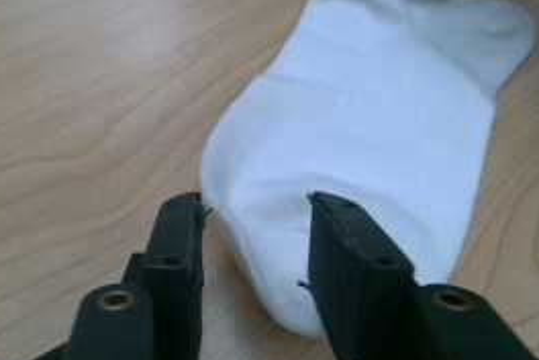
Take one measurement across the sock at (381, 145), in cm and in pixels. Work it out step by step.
Real size ≈ 7.9 cm
Edges: (241, 96), (478, 179)
Size in pixels = √((478 − 241)² + (179 − 96)²) = 251 px
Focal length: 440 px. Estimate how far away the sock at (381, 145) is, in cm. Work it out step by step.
Depth = focal length × real size ÷ size in pixels = 440 × 7.9 ÷ 251 = 13.8 cm
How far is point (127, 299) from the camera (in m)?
0.069
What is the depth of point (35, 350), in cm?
10.8
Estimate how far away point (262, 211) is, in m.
0.111
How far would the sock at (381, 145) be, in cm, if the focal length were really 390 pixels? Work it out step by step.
Depth = focal length × real size ÷ size in pixels = 390 × 7.9 ÷ 251 = 12.3 cm
